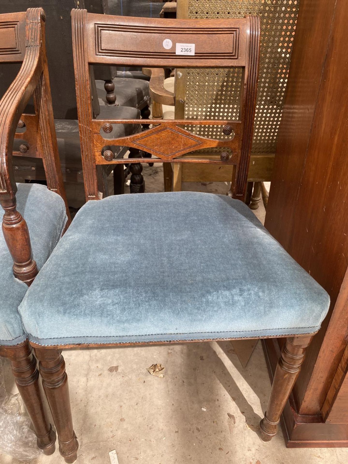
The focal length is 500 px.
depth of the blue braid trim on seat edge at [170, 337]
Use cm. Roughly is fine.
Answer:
82 cm
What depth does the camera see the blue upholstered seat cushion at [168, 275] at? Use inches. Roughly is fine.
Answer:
33 in
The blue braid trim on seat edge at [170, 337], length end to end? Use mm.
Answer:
466 mm
